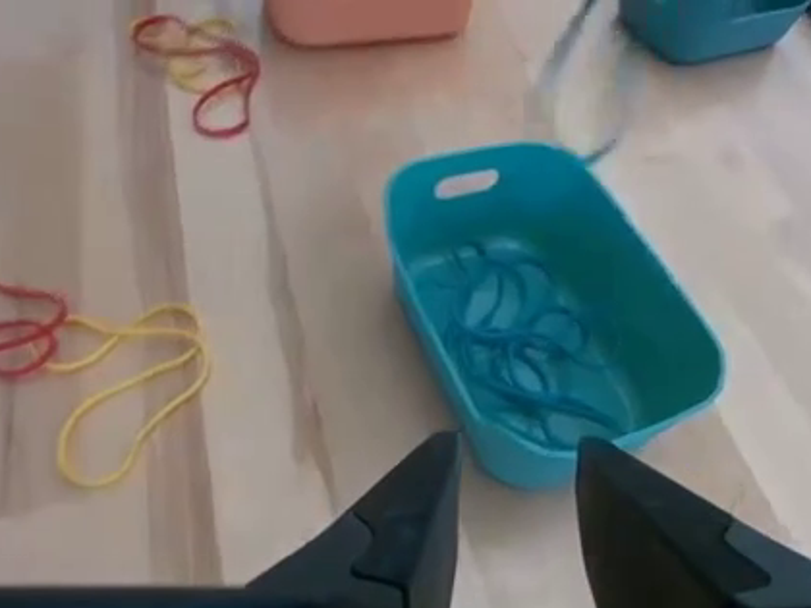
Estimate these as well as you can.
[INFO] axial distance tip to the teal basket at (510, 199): 232 mm
